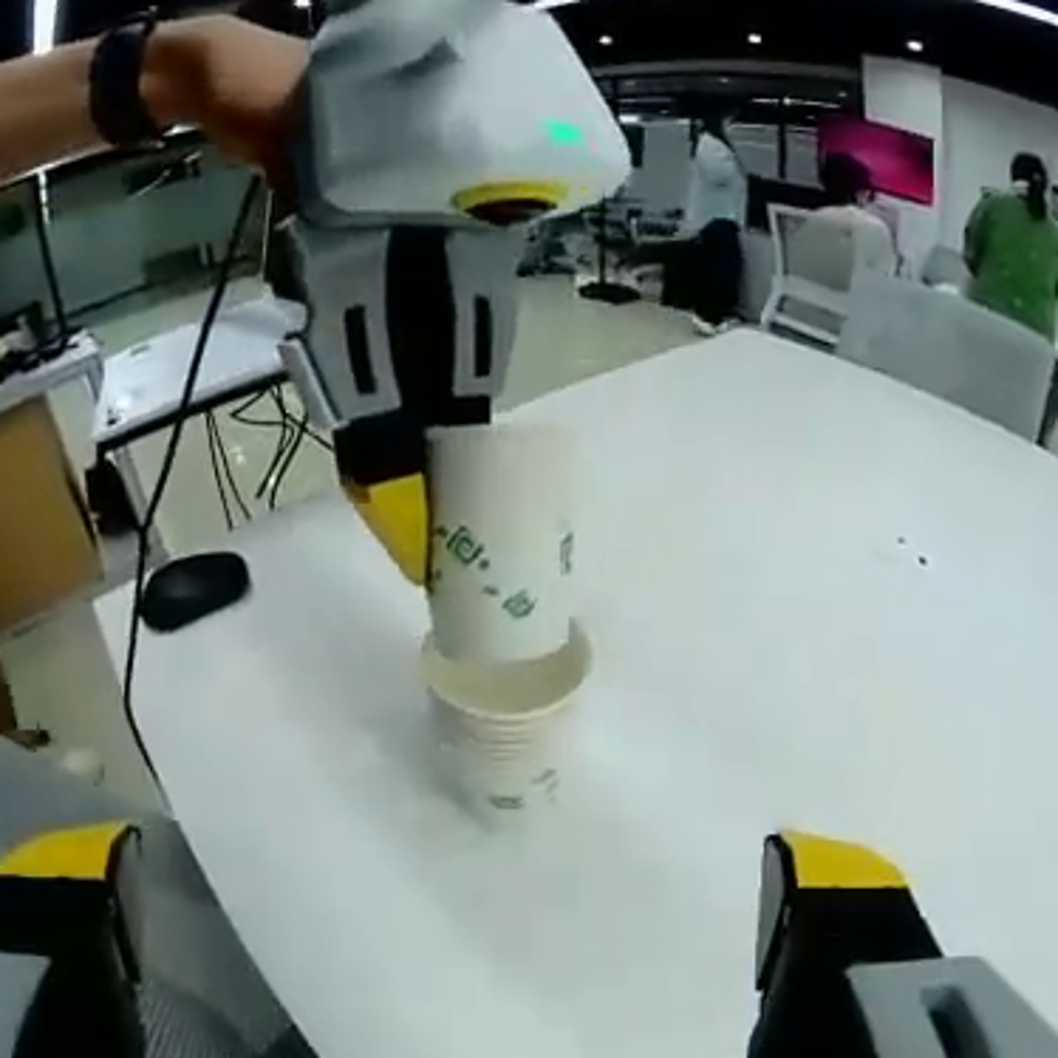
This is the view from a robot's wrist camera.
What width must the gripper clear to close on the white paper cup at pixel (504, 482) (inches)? Best guess: 2.0 in.
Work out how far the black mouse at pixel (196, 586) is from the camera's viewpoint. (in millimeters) The camera is 454 mm from the black mouse at pixel (196, 586).
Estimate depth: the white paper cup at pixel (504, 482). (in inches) It's 7.5 in away.
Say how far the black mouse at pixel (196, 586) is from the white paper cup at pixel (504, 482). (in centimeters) Just about 34.7 cm.
